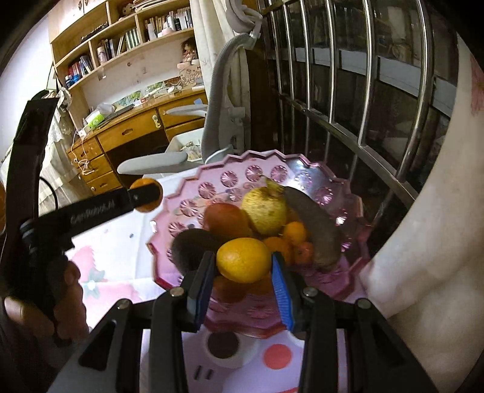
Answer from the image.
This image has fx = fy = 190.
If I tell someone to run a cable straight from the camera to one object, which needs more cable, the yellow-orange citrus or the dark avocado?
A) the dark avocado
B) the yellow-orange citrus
A

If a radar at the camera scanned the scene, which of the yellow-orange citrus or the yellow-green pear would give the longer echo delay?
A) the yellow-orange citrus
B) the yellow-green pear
B

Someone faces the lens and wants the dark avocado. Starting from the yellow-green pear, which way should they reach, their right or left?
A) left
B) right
B

